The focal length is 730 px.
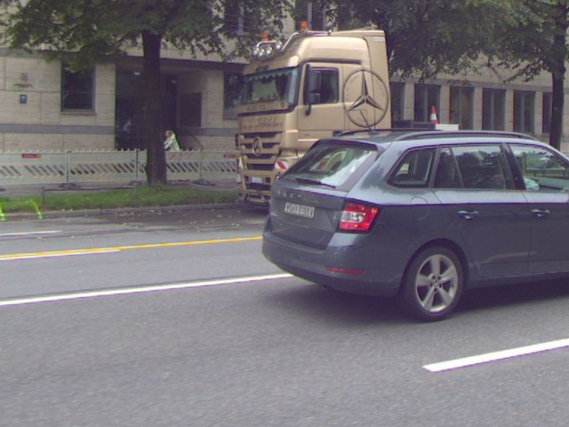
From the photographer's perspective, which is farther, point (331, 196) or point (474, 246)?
point (474, 246)

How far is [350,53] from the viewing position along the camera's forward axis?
49.0 feet

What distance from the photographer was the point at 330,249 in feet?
17.5

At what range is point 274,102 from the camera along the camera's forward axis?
1436cm

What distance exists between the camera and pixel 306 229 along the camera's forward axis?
5140 millimetres

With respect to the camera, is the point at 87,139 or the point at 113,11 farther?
the point at 87,139

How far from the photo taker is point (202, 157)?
24.7 meters

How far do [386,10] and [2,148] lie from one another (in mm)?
11837

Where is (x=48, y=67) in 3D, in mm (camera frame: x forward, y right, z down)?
(23899, -7646, -4558)

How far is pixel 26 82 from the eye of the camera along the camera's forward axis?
23675mm

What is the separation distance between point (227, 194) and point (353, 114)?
33.7ft

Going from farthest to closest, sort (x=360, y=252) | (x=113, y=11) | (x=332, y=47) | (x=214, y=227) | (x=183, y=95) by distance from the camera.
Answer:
(x=183, y=95), (x=113, y=11), (x=332, y=47), (x=360, y=252), (x=214, y=227)

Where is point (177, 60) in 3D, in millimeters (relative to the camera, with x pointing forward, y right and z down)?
(25896, -3793, -5227)

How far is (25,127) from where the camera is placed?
23.8m

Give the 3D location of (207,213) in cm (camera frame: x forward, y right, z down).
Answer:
(511, -53, 0)

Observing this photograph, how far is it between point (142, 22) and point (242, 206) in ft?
41.0

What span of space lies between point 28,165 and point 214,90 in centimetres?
736

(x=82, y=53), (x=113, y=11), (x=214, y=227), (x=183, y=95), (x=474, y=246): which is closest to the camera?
(x=214, y=227)

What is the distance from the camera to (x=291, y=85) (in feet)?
55.1

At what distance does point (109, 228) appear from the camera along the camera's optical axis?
39.1 ft

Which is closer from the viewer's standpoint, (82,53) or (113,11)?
(113,11)

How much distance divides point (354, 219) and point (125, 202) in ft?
37.6

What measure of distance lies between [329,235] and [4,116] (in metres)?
20.7
